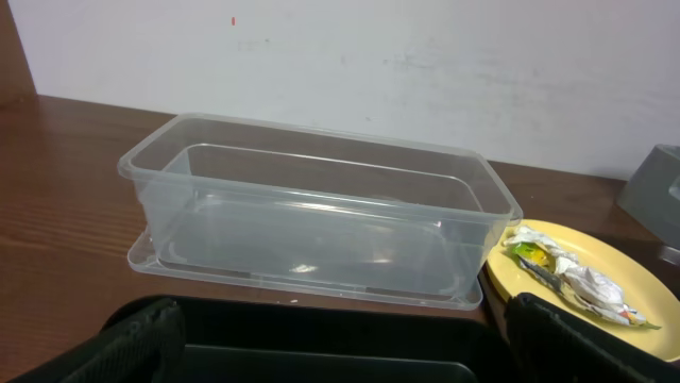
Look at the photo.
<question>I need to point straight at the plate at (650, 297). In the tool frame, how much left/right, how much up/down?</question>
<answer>12.1 in to the right; 6.7 in down</answer>
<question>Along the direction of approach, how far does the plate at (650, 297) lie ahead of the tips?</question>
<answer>7.5 in</answer>
